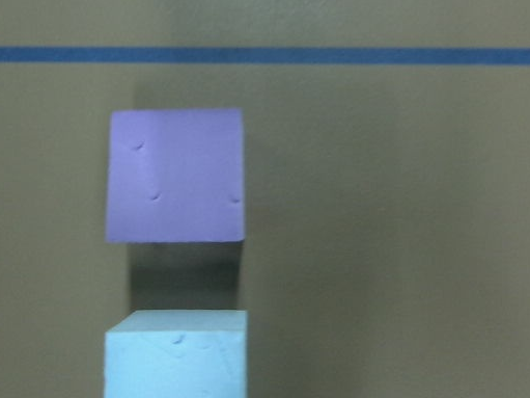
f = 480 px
Question: What width must the gripper clear to close on the purple block near (x=174, y=190)? I need it in centimetres. Reply in plain English.
Answer: Side to side, the width of the purple block near (x=174, y=190) is about 6.0 centimetres.

Question: Can you measure the blue block near (x=163, y=353) to the purple block near (x=174, y=190)? I need it in centimetres. Reply in plain English.
Answer: The straight-line distance between the blue block near (x=163, y=353) and the purple block near (x=174, y=190) is 7.0 centimetres.

